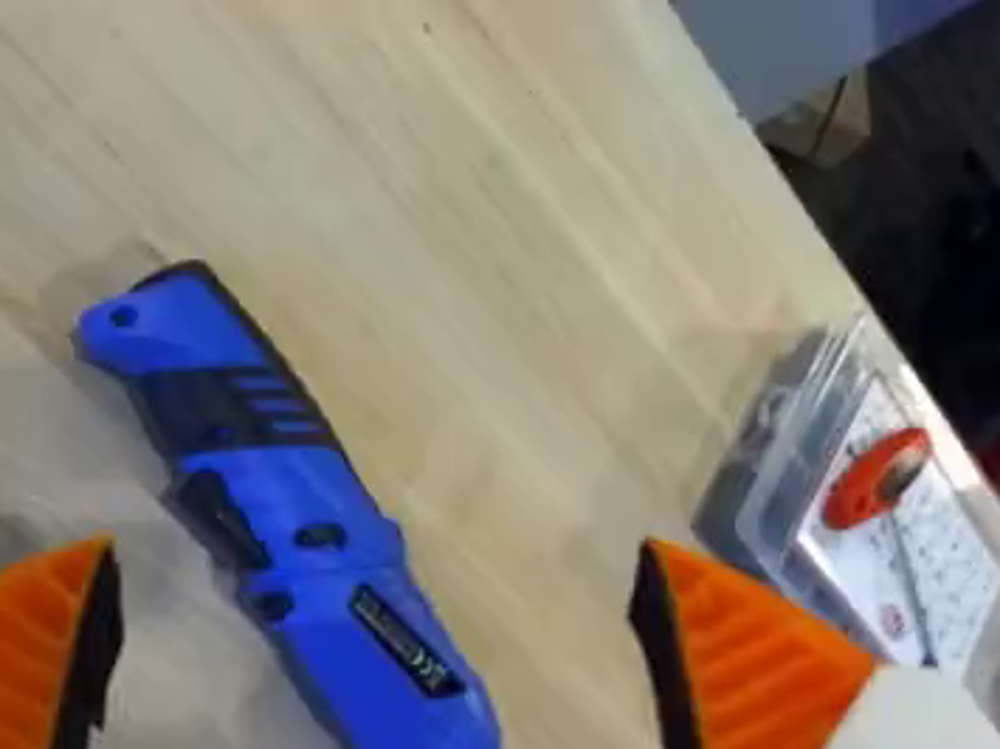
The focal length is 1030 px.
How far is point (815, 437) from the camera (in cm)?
45.4
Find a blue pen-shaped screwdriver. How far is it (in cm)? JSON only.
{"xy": [294, 550], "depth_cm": 30.0}
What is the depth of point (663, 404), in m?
0.45
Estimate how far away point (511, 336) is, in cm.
40.1
